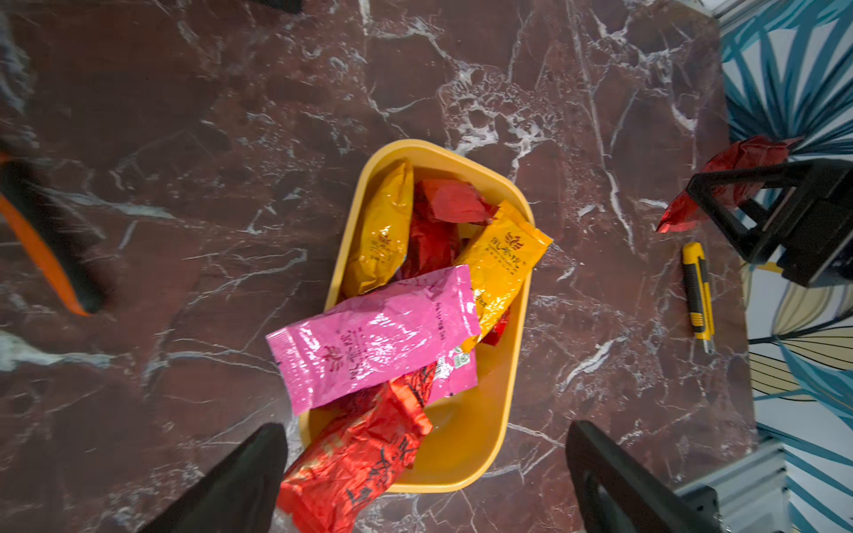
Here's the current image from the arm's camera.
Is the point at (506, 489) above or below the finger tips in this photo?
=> In the photo, the point at (506, 489) is below the finger tips.
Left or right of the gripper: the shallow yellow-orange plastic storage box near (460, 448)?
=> Right, as far as I can tell.
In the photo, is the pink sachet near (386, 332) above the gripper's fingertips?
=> Yes.
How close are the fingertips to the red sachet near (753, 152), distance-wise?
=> 326 mm away.
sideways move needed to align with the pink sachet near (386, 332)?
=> Close to 25 mm to the left.
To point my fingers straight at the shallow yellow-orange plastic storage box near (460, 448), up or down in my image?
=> Direction: down.
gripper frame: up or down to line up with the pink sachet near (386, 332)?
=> Move the gripper down.
